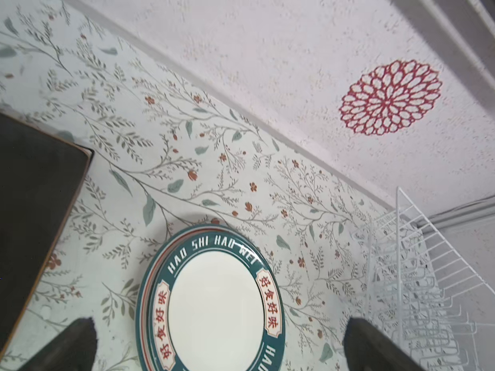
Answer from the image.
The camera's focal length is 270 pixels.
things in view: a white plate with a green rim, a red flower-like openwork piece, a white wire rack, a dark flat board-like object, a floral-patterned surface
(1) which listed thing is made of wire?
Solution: rack
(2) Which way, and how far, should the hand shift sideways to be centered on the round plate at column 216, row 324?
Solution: Left by 2 mm
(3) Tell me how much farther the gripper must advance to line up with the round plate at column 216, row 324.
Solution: 160 mm
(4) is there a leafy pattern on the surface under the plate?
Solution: yes, leaves and vines
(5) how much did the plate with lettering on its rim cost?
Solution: can't tell from the photo
